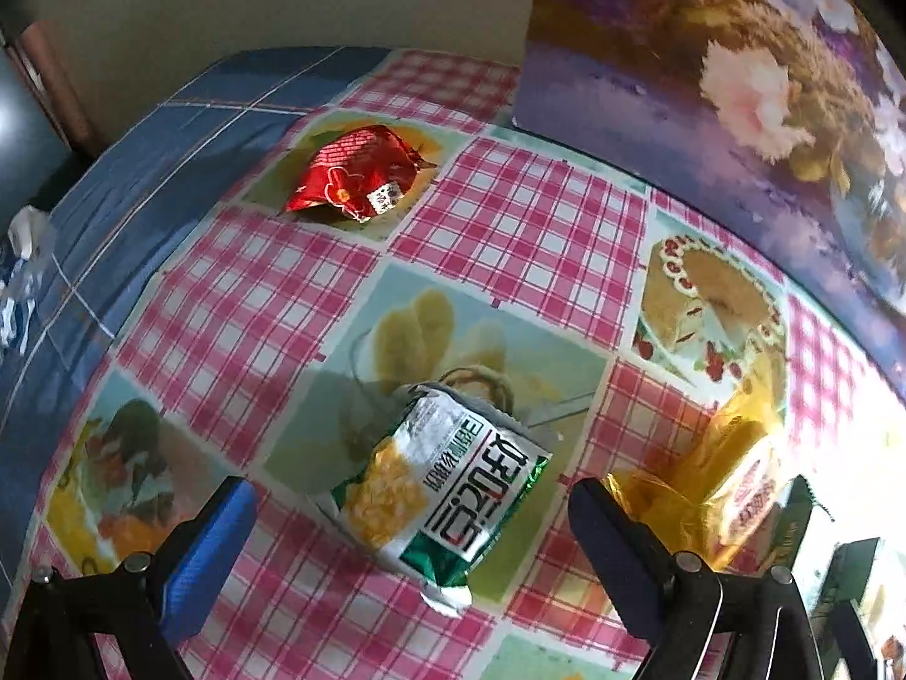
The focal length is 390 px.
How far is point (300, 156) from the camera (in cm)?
23.2
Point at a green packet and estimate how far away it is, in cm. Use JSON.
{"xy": [437, 491], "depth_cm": 12.2}
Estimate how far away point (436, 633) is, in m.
0.125
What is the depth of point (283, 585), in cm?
13.6
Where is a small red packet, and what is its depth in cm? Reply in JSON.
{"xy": [360, 173], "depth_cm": 17.5}
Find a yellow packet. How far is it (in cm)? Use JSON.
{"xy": [706, 506], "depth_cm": 9.4}
